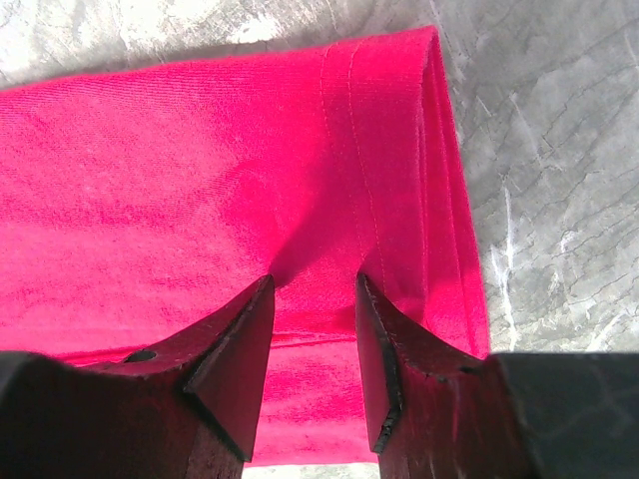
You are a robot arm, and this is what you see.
point (401, 132) depth estimate	101mm
depth at point (85, 263)	161mm
depth at point (360, 96)	96mm
which nearer point (322, 227) or point (343, 76)	point (343, 76)
point (278, 205) depth (from camera)	131mm
point (395, 329) depth (from camera)	92mm
line length point (278, 205) to point (85, 263)	91mm
